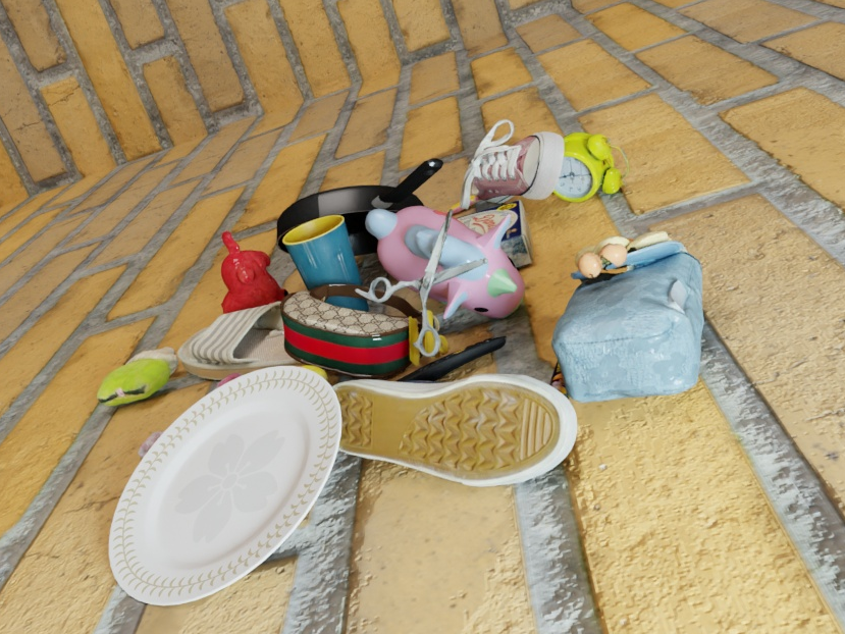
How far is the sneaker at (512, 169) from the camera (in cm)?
125.2
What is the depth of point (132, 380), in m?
1.139
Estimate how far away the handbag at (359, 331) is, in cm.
100.5
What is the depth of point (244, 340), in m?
1.083
